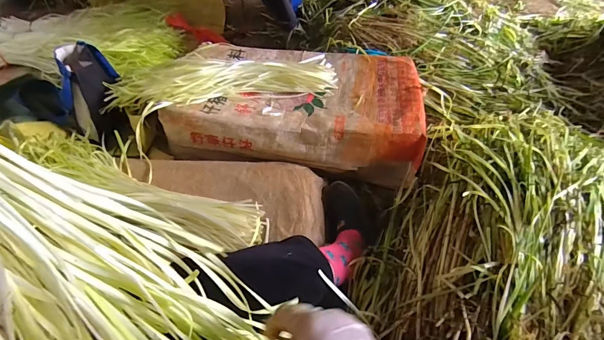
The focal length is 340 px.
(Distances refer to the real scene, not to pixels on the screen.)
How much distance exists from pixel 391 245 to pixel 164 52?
1017mm

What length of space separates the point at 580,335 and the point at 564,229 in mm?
163

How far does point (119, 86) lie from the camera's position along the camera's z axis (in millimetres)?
880

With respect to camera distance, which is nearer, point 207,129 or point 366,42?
point 207,129

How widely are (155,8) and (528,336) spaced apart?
5.495 ft

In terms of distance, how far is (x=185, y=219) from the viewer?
673 mm

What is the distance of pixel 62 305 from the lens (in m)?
0.257

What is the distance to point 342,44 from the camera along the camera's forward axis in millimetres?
1065

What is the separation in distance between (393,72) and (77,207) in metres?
0.851

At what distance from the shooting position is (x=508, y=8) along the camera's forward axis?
61.18 inches

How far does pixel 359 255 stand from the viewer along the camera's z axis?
68.9 centimetres

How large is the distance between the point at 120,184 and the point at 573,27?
1.599m

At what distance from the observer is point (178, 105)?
2.770ft

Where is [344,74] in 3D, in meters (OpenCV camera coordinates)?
(0.123, -0.273, 0.970)

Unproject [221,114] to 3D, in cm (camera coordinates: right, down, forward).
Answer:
(-20.0, -13.8, 83.8)

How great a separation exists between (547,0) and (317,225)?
1.700 meters

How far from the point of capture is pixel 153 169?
815mm

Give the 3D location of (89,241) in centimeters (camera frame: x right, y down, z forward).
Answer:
(-17.6, 5.9, 27.8)

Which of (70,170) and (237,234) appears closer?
(237,234)

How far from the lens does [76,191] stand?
275 millimetres

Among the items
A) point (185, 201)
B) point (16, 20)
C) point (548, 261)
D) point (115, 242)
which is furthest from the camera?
point (16, 20)

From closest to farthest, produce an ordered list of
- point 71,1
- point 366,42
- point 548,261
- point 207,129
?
point 548,261 → point 207,129 → point 366,42 → point 71,1

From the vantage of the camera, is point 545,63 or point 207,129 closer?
point 207,129
